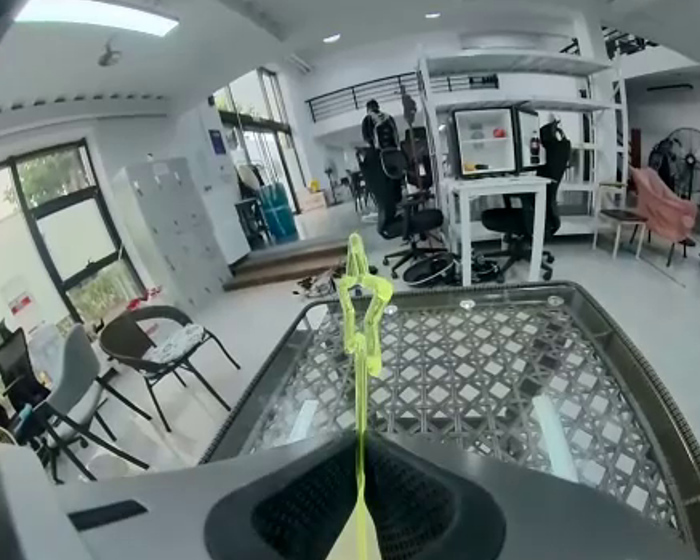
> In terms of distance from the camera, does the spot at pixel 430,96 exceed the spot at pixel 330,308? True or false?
True
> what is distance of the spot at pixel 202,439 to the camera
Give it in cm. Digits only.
101.3
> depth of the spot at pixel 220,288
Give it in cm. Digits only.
300.8
